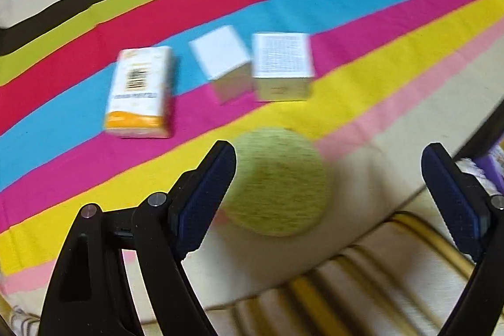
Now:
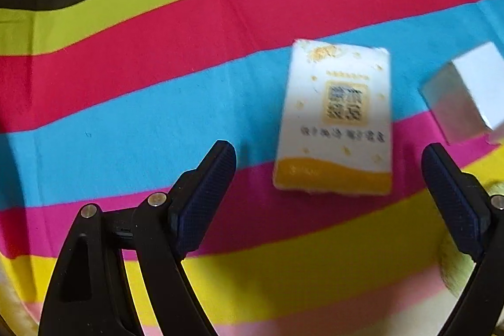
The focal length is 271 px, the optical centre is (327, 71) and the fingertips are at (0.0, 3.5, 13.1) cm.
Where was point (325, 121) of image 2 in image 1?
[125, 90]
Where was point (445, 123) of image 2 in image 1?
[219, 88]
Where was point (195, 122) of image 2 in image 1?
[81, 110]
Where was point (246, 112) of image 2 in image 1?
[104, 98]
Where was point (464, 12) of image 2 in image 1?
[253, 9]
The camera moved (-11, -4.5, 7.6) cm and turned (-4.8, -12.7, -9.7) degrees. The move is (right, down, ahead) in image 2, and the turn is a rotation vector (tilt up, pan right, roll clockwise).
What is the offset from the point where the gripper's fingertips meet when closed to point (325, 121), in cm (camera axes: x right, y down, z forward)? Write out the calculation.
In image 1: (125, 90)
Lens distortion: too large to triangulate
Estimated depth ≈ 11.7 cm
Right of the camera = (x - centre x) * depth / focal length = (325 - 327) * 11.7 / 271 = -0.1 cm
Down from the camera = (y - centre y) * depth / focal length = (121 - 71) * 11.7 / 271 = 2.2 cm
Offset = (right, down, depth) - fingertips = (-0.1, 2.2, 11.7) - (0.0, 3.5, 13.1) = (-0.1, -1.3, -1.4) cm
Between the fingers? maybe
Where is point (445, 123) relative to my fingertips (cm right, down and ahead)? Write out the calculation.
In image 1: (219, 88)
Lens distortion: too large to triangulate
Estimated depth ≈ 14.0 cm
Right of the camera ≈ 6.6 cm
Down from the camera ≈ 2.9 cm
Offset = (right, down, depth) - fingertips = (6.6, 2.9, 14.0) - (0.0, 3.5, 13.1) = (6.6, -0.6, 0.9) cm
Between the fingers? no
